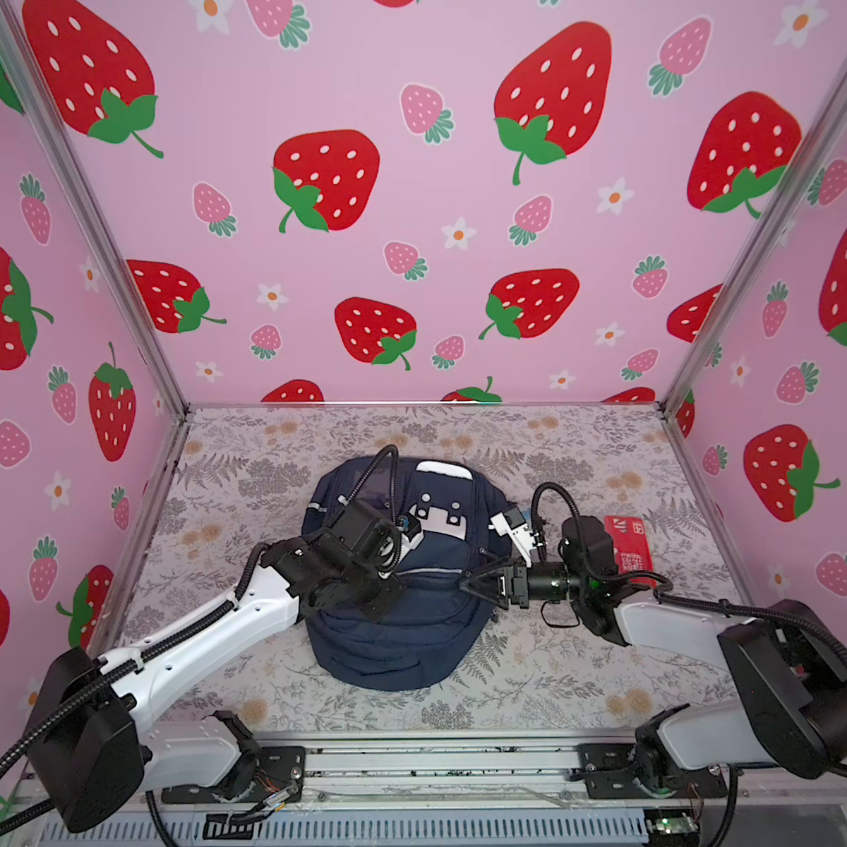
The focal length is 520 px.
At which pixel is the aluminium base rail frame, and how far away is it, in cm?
(502, 792), 74.4 cm
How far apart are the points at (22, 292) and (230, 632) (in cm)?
63.5
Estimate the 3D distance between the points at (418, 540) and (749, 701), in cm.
41.5
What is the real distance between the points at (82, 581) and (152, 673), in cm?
58.7
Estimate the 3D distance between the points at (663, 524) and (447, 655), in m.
0.535
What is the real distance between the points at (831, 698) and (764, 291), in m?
0.792
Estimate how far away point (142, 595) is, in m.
0.943
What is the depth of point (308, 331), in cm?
113.4
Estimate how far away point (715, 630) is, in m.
0.511
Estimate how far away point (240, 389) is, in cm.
124.6
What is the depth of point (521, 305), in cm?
108.0
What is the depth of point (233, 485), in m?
1.105
